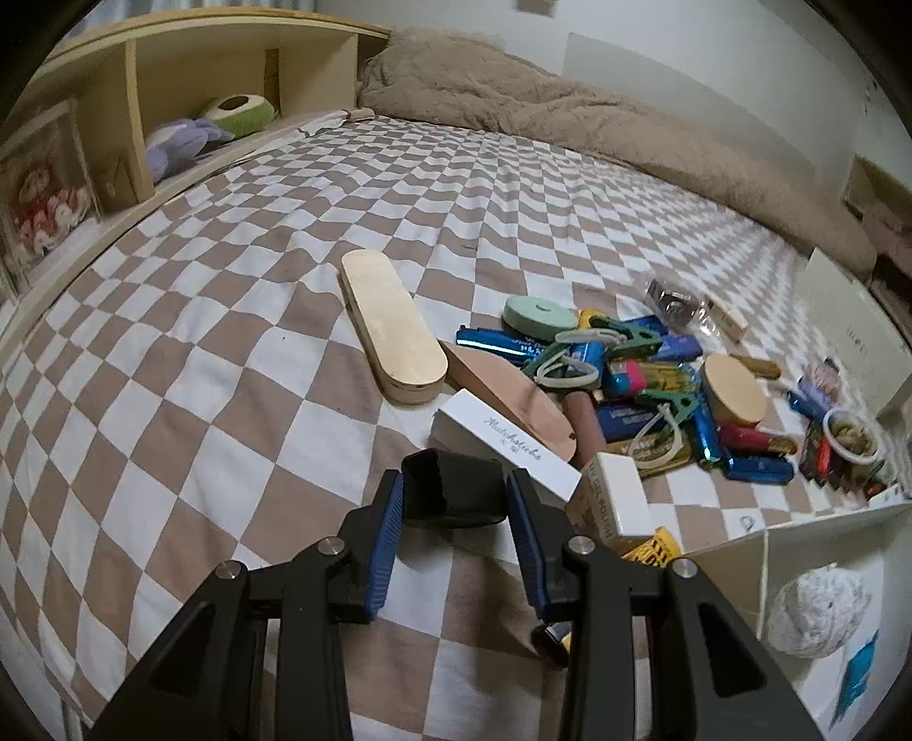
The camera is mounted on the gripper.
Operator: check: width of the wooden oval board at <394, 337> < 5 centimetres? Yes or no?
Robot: yes
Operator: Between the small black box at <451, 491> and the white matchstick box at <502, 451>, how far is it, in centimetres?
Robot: 3.9
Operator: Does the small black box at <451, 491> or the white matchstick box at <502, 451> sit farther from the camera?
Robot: white matchstick box
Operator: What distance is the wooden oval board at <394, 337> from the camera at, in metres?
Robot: 0.181
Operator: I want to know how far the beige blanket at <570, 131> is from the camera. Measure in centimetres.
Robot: 68.9
